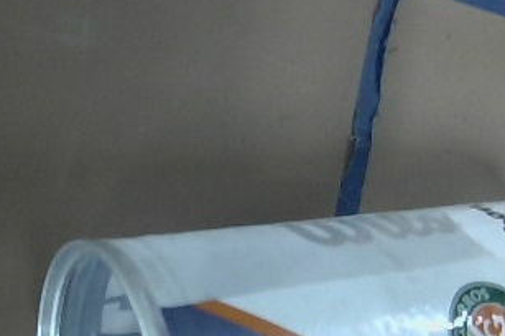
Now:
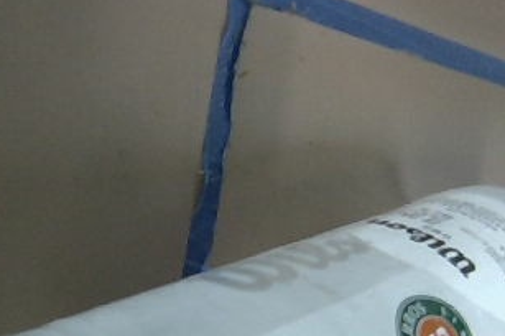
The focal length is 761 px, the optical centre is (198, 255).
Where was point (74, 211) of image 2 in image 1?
[240, 167]
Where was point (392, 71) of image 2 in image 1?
out of view
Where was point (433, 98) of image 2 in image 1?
out of view
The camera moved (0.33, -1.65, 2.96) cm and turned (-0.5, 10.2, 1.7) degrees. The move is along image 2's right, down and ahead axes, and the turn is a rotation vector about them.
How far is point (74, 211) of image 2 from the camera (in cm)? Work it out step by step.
In image 1: (240, 167)
Lens distortion: small
Corrected for the turn = (240, 167) rotated by (0.5, -10.2, -1.7) degrees = (101, 160)
Shift in y = 160 − 211 = -51 px
Pixels from centre = 160 − 255 = -95 px
Depth = (focal length × move down − pixels from centre × move ahead) / shift = (761 × (-1.65) − (-95) × 2.96) / (-51) = (-1255.65 − (-281.2)) / (-51) = -974.45 / (-51) = 19.1 cm
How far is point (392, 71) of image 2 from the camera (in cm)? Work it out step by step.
In image 1: out of view, so can't triangulate
Estimated depth ≈ 26.9 cm
